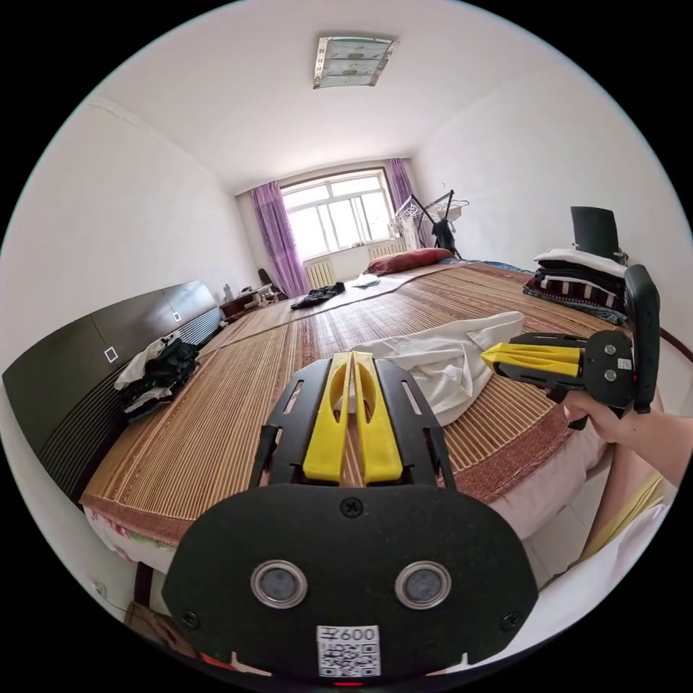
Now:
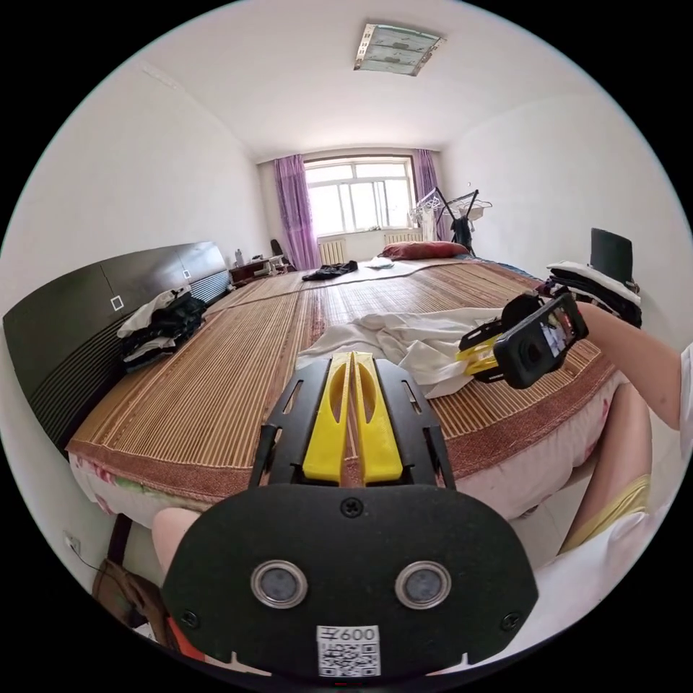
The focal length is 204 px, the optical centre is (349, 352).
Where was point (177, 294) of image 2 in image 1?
[167, 342]
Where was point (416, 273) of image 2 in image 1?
[402, 286]
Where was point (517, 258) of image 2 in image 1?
[502, 252]
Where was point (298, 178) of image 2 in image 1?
[276, 204]
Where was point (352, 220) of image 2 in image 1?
[335, 239]
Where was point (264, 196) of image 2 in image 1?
[246, 227]
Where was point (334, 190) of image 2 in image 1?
[313, 212]
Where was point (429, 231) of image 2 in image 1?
[412, 238]
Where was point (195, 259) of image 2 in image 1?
[184, 300]
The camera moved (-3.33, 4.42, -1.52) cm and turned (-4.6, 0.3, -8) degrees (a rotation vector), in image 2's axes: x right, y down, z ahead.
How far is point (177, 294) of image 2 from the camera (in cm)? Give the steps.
Same point in image 1: (167, 342)
Lens distortion: too large to triangulate
Estimated depth ≈ 72.4 cm
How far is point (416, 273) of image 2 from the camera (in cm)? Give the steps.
Same point in image 1: (402, 286)
Lens distortion: small
With the camera's turn undone = (402, 286) rotated by (4.6, -0.3, 8) degrees = (412, 276)
Disparity in x = 412 - 416 = -4 px, too small to triangulate
Estimated depth ≈ 111.5 cm
